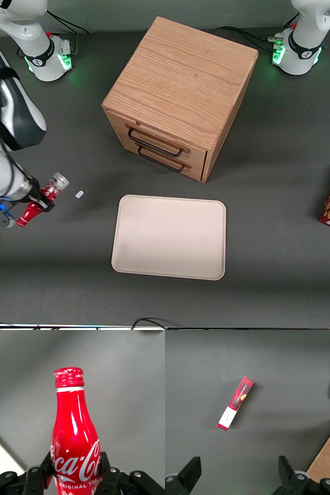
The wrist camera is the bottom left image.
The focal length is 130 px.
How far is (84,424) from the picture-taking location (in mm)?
119

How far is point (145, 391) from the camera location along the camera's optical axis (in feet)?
1.137

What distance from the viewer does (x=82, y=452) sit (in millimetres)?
114

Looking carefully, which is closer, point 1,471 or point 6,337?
point 6,337

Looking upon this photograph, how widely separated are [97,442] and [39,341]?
0.306m

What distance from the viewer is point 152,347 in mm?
333

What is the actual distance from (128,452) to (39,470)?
312 mm

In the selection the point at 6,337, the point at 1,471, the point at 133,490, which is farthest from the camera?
the point at 1,471

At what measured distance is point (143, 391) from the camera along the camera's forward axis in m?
0.346

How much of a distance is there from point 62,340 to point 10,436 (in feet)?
0.921

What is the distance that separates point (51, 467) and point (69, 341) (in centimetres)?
29.9

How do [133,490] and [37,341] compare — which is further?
[37,341]

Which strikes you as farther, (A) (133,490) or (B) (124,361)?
(B) (124,361)

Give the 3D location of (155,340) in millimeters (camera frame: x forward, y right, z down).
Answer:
(331, 185, -184)

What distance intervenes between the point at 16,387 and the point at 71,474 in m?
0.293

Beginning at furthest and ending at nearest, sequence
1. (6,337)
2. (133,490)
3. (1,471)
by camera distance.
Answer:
(1,471) → (6,337) → (133,490)

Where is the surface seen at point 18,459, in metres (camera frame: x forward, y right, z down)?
(0.359, -0.173, 0.129)

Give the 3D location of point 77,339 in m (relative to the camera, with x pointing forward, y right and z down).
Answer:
(0.324, -0.013, -0.181)

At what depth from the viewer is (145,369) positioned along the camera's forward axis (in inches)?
13.36

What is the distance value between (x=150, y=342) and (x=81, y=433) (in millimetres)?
339

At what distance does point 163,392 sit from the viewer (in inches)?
13.73

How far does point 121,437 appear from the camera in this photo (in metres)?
0.360

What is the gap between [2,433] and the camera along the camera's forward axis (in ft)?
1.143
